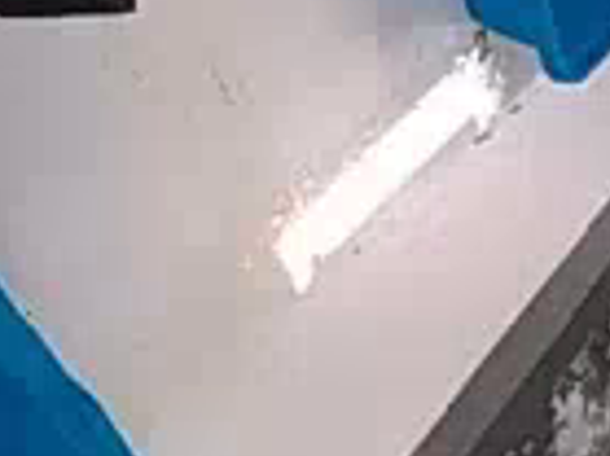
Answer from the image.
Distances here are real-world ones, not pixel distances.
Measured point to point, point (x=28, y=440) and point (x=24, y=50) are 0.147m apart.
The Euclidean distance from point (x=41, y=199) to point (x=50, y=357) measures 0.092m.
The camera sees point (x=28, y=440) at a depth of 0.363m.
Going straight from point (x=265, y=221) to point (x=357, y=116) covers 0.080m.
